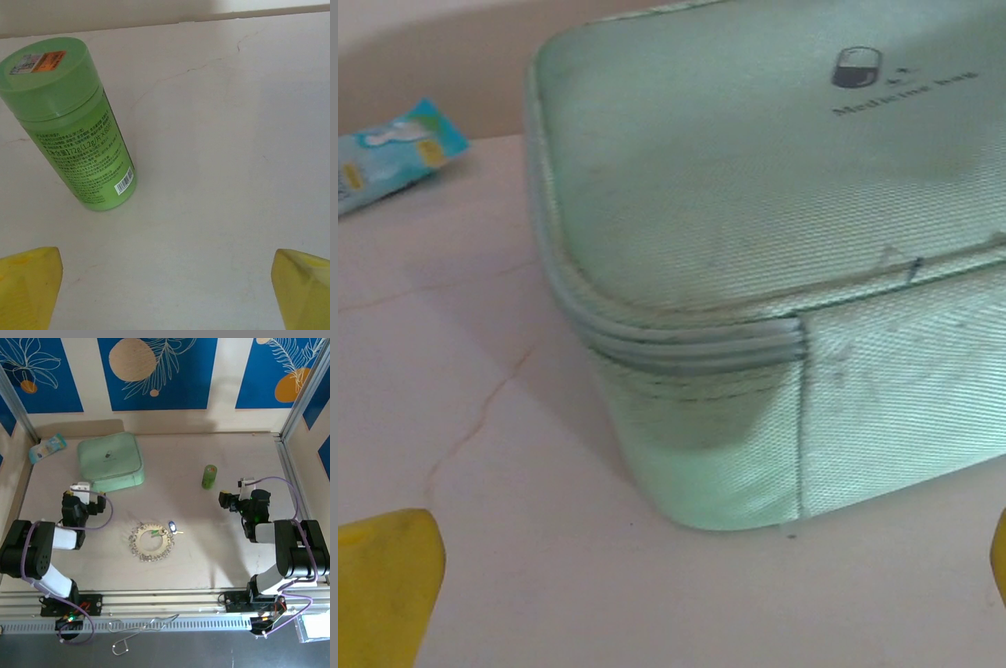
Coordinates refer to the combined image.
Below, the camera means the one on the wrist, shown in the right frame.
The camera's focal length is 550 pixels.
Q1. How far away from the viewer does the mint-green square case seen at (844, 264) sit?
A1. 12.0 cm

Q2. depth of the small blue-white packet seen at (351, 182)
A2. 35.6 cm

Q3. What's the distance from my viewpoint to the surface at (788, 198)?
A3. 14.0 cm

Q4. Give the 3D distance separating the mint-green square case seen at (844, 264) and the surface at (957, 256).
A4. 2.6 cm

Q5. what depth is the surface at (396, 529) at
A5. 8.7 cm

